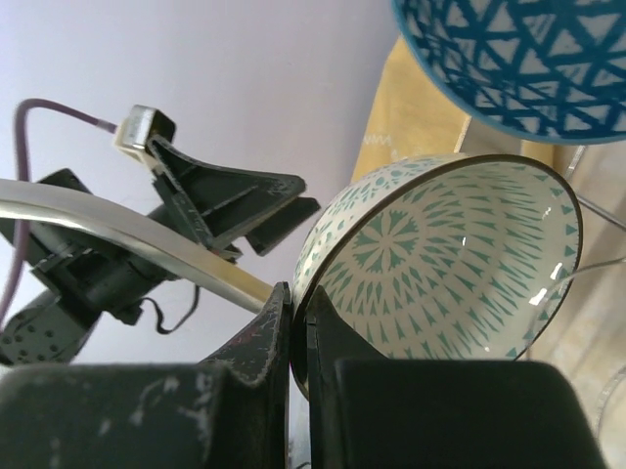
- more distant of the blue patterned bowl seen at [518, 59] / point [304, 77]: point [304, 77]
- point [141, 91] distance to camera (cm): 50
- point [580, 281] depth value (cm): 19
